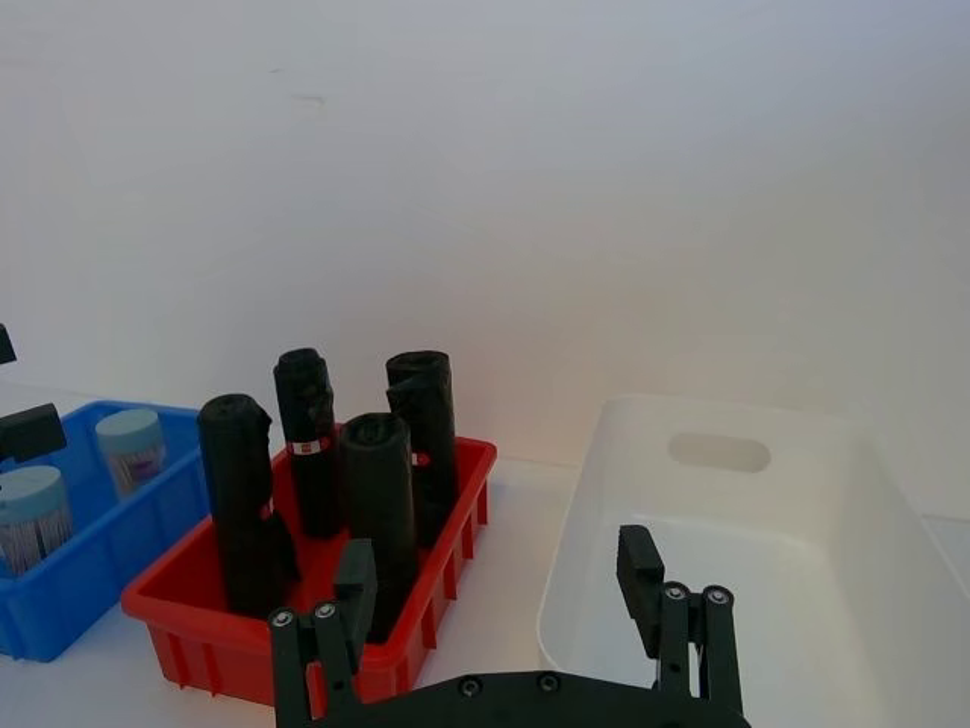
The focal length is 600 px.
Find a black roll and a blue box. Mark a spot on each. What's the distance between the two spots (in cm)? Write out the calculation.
Black roll: at (258, 557), depth ≈ 39.5 cm
Blue box: at (49, 607), depth ≈ 37.9 cm
Difference across the image ≈ 13.2 cm
Depth difference = 39.5 - 37.9 = 1.6 cm
Total distance = sqrt(difference across the image^2 + depth difference^2) = sqrt(13.2^2 + 1.6^2) = 13.3 cm
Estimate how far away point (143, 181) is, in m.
0.625
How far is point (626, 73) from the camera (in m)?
0.466
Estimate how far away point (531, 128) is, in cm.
50.1
